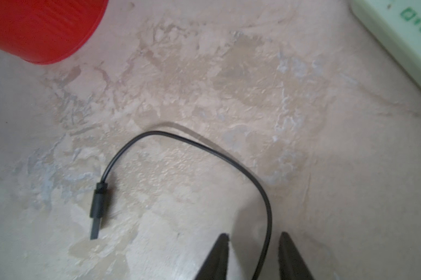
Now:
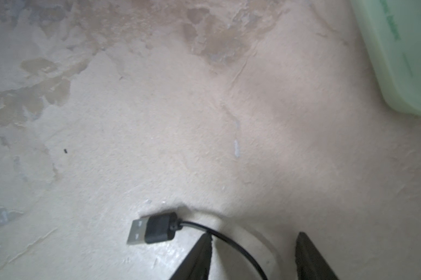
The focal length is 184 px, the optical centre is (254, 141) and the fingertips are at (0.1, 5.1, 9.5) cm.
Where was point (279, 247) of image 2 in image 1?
out of view
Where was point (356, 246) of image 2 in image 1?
out of view
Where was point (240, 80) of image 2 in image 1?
[311, 196]
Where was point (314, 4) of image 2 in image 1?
[361, 82]
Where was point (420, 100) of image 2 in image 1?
out of view
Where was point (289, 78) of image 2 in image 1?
[368, 177]
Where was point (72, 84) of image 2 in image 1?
[128, 258]
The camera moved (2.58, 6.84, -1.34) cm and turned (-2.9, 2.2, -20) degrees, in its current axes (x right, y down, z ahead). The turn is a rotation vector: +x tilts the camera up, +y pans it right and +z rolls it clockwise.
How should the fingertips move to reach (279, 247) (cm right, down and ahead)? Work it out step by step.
Match in image 1: out of view, so can't triangulate
Depth by eye ≈ 10.2 cm
Right of the camera ≈ 1.4 cm
Down from the camera ≈ 5.5 cm
Offset = (right, down, depth) − fingertips = (1.4, 5.5, 10.2) − (0.1, 5.1, 9.5) = (1.3, 0.4, 0.7) cm
Would the fingertips close on that exact spot? yes
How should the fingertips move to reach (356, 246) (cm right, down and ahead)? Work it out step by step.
Match in image 1: out of view, so can't triangulate
Depth by eye ≈ 9.9 cm
Right of the camera ≈ 5.5 cm
Down from the camera ≈ 5.3 cm
Offset = (right, down, depth) − fingertips = (5.5, 5.3, 9.9) − (0.1, 5.1, 9.5) = (5.4, 0.2, 0.4) cm
Would the fingertips close on that exact spot? no
